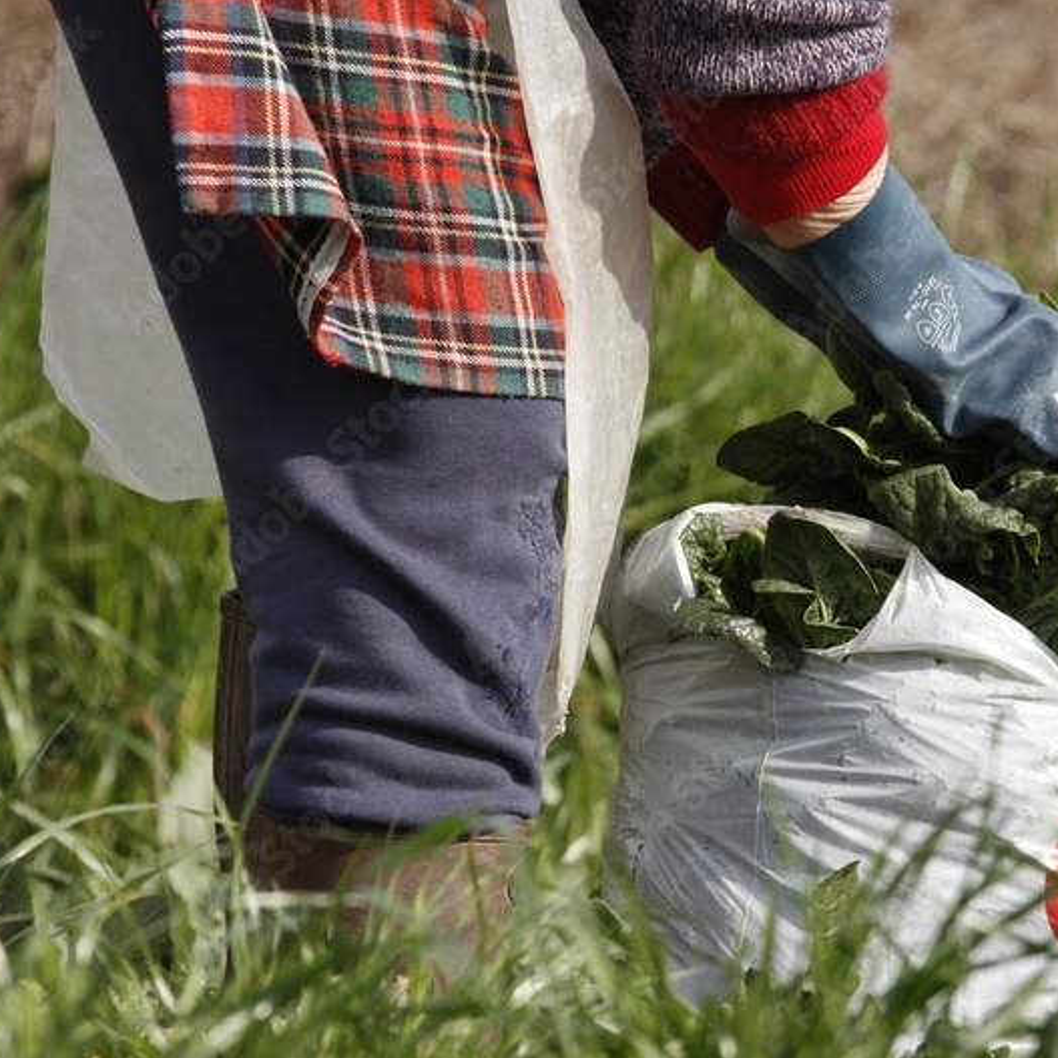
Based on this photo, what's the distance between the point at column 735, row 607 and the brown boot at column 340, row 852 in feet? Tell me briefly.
Roughly 0.8 feet in a straight line.

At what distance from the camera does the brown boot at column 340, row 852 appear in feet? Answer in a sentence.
Its depth is about 4.0 feet.

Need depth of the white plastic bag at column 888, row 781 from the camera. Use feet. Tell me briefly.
Roughly 4.1 feet.

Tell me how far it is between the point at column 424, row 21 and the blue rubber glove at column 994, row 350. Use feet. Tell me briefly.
Looks like 1.1 feet.

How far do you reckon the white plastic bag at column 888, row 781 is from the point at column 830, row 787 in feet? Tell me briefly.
roughly 0.1 feet

